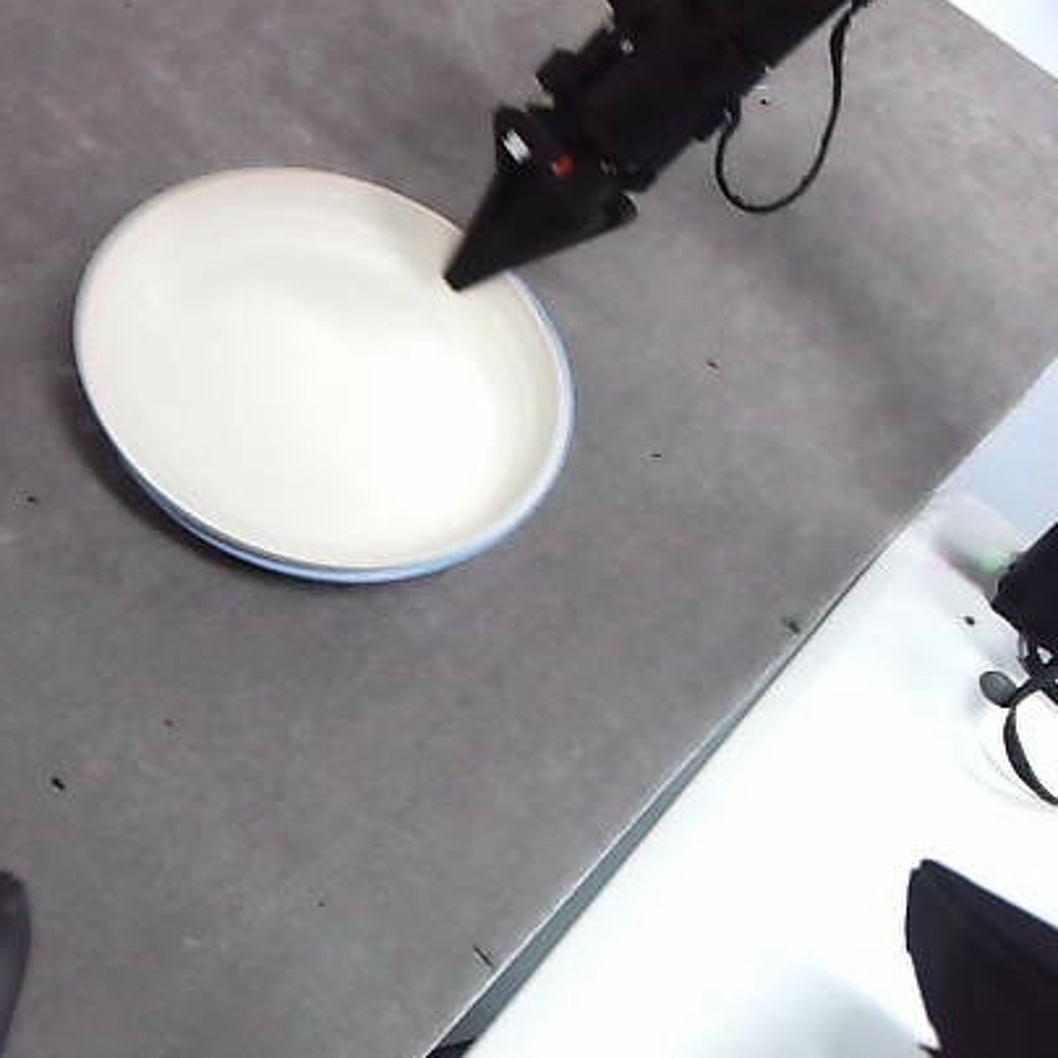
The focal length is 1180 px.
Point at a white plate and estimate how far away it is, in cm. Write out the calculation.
Location: (351, 419)
Edge pixels: (129, 216), (505, 531)
Size in the image = √((505 − 129)² + (531 − 216)²) = 491 px
True size ≈ 21.9 cm
Depth = focal length × true size ÷ size in the image = 1180 × 21.9 ÷ 491 = 52.6 cm
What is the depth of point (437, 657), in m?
0.484
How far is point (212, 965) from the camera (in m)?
0.395
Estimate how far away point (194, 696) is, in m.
0.444
